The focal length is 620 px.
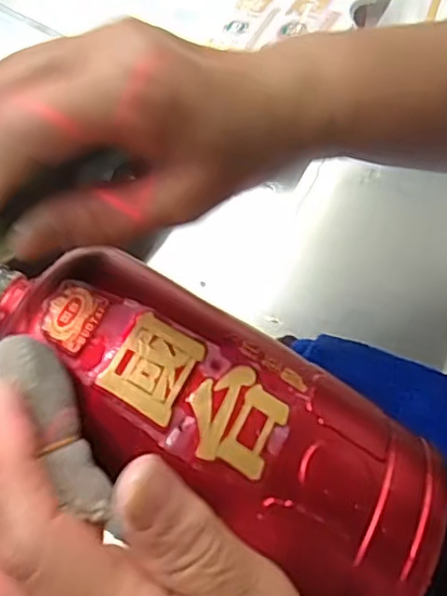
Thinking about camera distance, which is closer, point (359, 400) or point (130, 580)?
point (130, 580)

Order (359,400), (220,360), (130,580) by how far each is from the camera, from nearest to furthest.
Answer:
(130,580) → (220,360) → (359,400)

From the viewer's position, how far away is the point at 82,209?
0.195m

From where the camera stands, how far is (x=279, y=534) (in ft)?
0.734

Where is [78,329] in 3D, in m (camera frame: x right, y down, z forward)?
(-0.050, 0.010, 0.215)

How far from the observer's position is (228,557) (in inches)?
7.38

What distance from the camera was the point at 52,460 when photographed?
0.641ft

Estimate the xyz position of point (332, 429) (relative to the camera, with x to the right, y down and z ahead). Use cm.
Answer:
(3.6, 4.2, 22.6)

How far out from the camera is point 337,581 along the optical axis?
22.4 centimetres

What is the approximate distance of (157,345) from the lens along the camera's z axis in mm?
219

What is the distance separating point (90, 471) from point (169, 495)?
0.032m

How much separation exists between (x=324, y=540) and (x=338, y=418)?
38 millimetres

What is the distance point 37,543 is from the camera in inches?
6.68

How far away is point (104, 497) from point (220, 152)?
0.110 metres

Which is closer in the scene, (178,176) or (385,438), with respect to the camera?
(178,176)

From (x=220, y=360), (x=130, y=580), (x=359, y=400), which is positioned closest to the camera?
(x=130, y=580)

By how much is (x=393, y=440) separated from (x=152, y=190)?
5.18 inches

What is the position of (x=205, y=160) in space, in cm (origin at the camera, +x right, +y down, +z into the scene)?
(-0.6, -4.4, 19.2)

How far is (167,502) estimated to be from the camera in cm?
18.1

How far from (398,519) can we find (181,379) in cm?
9.2

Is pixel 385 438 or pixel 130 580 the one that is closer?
pixel 130 580

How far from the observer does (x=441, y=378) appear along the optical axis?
30.4 cm

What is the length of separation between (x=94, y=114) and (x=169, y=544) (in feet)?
0.390
